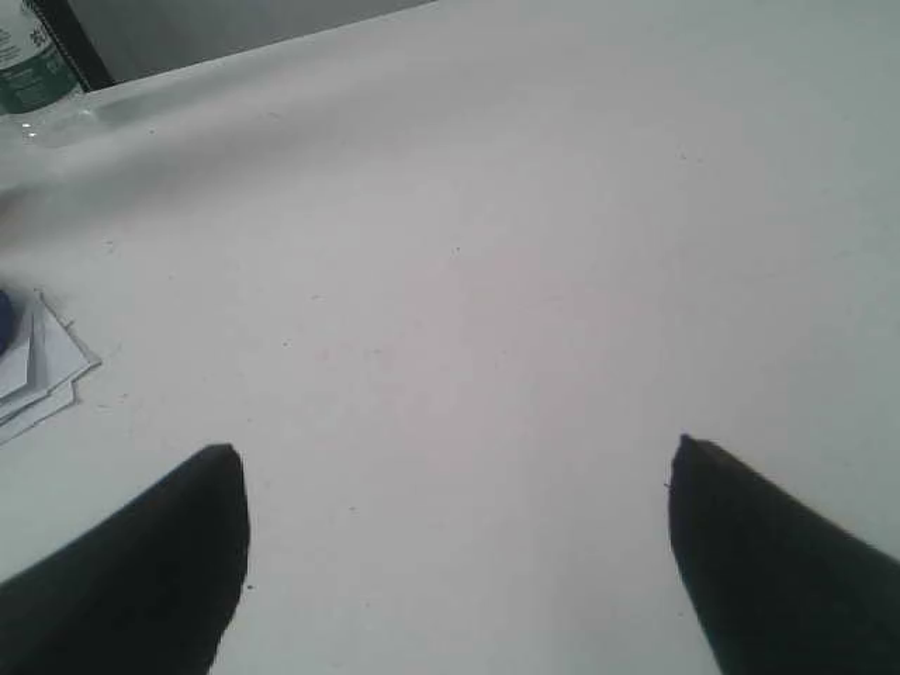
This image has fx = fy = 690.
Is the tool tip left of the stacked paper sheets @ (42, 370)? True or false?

false

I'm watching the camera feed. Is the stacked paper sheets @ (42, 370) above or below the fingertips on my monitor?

above

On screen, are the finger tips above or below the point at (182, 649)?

above

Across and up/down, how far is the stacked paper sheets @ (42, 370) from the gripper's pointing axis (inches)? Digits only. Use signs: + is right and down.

(-8.7, 3.7)

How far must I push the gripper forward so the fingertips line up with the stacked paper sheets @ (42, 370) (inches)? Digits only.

9.5

